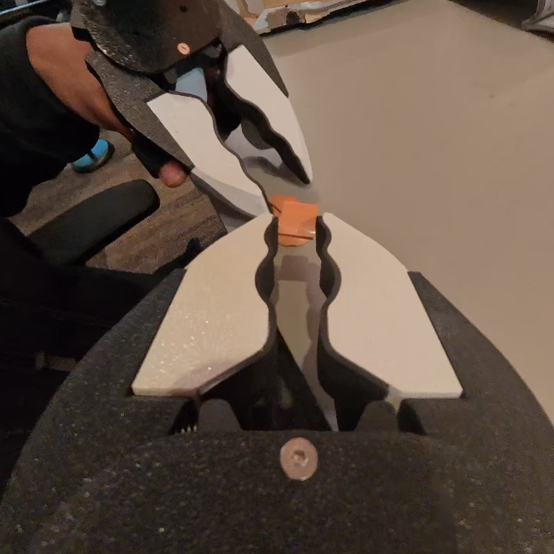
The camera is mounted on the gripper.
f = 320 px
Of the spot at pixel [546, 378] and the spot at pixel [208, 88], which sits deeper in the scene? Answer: spot at pixel [208, 88]
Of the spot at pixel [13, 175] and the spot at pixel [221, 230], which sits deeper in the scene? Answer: spot at pixel [221, 230]
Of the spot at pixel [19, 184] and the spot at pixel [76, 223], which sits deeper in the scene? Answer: spot at pixel [76, 223]
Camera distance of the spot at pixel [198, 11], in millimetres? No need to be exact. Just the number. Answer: 165
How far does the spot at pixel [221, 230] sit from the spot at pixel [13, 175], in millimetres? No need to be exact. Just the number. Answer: 1043
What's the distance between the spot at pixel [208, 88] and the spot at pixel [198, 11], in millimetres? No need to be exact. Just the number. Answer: 42
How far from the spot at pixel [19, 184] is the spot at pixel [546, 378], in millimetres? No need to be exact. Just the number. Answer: 389
